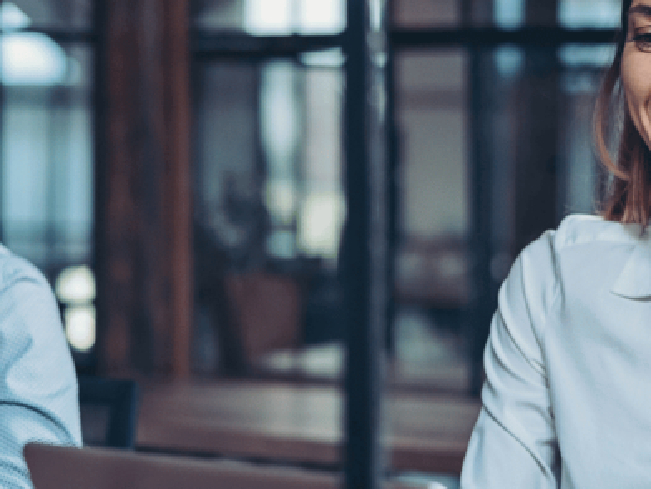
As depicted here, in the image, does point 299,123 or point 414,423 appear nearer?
point 414,423

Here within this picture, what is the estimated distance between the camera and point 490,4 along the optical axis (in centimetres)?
610

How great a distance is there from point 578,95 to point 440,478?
1.81m

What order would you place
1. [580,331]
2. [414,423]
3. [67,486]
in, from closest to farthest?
[67,486] < [580,331] < [414,423]

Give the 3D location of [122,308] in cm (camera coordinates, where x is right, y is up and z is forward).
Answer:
(-90, -28, 646)

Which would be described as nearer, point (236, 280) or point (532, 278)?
point (532, 278)

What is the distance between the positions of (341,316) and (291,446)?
3.92 metres

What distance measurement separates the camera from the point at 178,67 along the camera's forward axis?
6.48m

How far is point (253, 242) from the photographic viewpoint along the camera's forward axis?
6.65 meters

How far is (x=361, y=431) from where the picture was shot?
81 cm

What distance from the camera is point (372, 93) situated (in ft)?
2.68

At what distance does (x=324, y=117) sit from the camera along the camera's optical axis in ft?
21.4

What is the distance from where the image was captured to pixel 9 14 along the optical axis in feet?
20.6

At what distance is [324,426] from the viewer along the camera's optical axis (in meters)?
5.05

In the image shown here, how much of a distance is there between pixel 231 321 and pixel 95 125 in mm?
1057

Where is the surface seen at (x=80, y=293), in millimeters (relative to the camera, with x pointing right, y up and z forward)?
(-1088, -217, 6493)

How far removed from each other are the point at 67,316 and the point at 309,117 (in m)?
1.39

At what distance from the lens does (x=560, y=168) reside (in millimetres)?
5973

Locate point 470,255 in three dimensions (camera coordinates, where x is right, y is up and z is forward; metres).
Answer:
(0.61, -0.05, 6.22)

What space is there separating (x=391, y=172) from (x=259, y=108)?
70 centimetres

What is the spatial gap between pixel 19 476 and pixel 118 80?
488 cm

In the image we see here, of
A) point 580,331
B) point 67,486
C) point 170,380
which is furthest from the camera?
point 170,380
